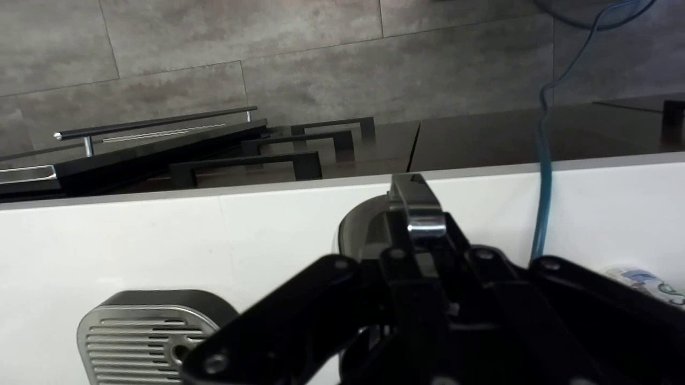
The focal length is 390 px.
Q1. Check which of pixel [40, 270] and pixel [415, 247] is farther from the camera.
A1. Pixel [40, 270]

Q2. Find the grey floor. Give the pixel, then the depth in cm.
A2. [320, 75], 122.0 centimetres

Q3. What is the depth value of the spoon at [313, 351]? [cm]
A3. Not in this picture

